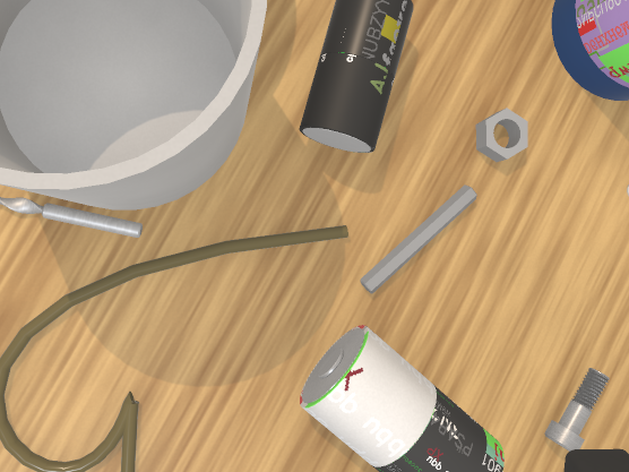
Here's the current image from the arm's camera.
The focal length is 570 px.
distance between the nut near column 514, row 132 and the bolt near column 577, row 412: 0.104 metres
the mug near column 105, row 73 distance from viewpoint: 0.184 metres
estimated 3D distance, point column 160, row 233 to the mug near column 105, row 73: 0.055 metres
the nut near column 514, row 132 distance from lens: 0.207 metres
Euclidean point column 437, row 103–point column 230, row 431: 0.137 metres
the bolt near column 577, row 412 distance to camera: 0.206 metres
